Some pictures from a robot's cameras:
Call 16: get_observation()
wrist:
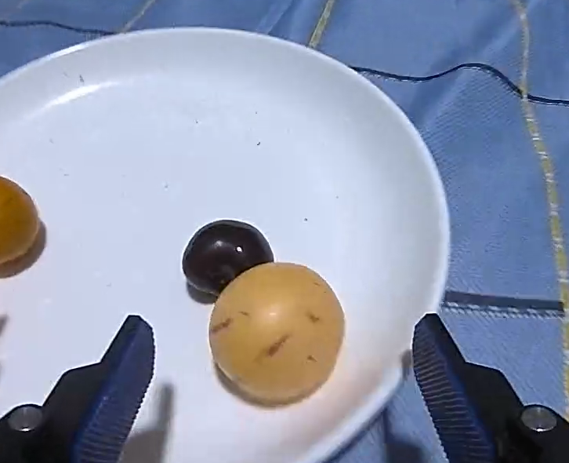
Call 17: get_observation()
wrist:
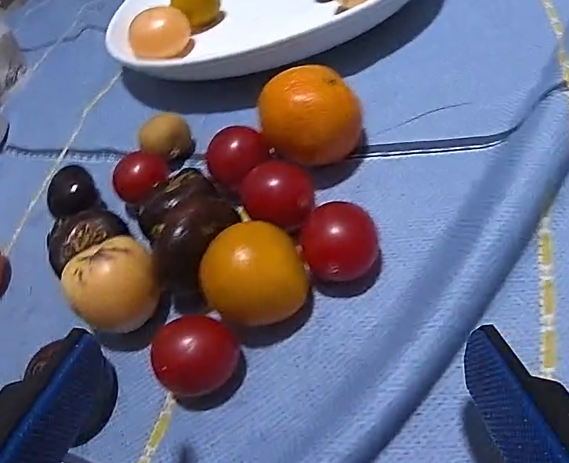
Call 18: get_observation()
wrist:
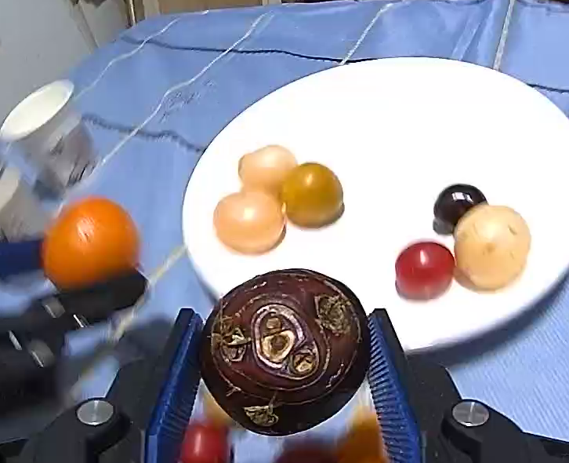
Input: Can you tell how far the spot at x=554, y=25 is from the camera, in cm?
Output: Its depth is about 40.6 centimeters.
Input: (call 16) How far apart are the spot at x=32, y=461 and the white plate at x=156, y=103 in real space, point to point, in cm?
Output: I'd say 22.0 centimeters.
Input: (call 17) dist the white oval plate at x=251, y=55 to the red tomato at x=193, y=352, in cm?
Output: Best guess: 15.8 centimeters.
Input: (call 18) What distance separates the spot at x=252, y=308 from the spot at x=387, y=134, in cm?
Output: About 26.8 centimeters apart.
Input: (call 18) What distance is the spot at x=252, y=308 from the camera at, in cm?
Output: Estimated at 11.4 centimeters.
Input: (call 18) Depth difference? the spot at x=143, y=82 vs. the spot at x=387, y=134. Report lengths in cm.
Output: My estimate is 18.4 centimeters.
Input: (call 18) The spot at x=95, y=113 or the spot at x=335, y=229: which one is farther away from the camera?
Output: Farther: the spot at x=95, y=113
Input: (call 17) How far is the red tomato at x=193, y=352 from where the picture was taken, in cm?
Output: 15.8 centimeters or so.
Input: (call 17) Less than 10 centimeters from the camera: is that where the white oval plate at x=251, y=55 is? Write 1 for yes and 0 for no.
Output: 0
